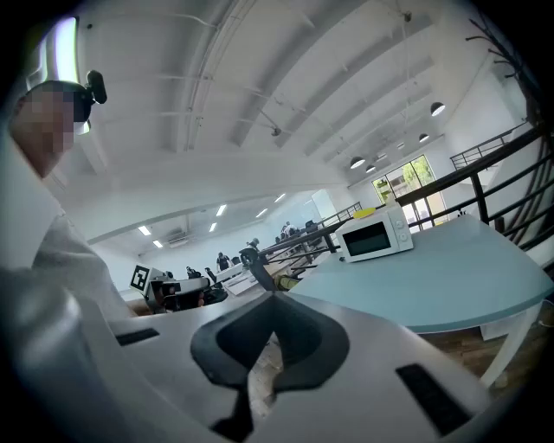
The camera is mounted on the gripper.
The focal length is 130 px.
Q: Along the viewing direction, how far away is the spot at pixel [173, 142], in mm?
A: I'd estimate 1843 mm.
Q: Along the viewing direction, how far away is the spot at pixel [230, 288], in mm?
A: I'd estimate 1570 mm.
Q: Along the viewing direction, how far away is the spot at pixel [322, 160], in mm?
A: I'd estimate 5405 mm.
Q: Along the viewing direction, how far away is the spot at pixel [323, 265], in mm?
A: I'd estimate 1057 mm.
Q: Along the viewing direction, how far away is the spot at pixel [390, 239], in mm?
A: I'd estimate 596 mm.
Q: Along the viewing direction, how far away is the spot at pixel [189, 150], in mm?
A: I'd estimate 2137 mm.
